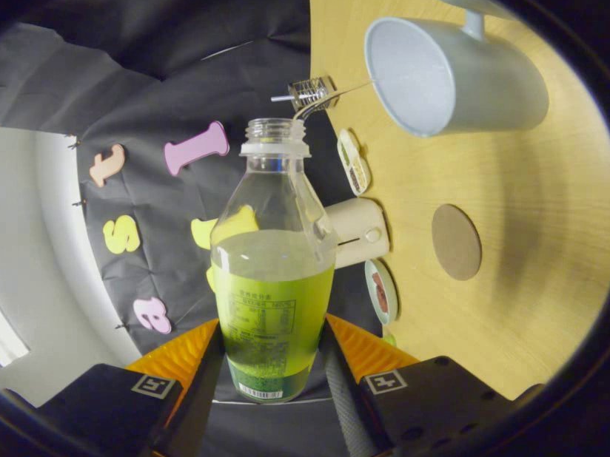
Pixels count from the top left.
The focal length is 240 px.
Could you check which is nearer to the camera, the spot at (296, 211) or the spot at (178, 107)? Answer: The spot at (296, 211)
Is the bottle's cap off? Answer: Yes, the bottle has no cap on it.
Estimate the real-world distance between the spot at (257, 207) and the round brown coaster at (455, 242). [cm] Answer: 27.7 cm
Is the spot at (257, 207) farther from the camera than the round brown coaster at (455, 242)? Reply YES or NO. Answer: NO
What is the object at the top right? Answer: It is a pale blue-grey mug.
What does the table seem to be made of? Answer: The table seems to be made of light-coloured wood.
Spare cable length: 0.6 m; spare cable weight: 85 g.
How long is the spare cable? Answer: The spare cable is 0.6 m long.
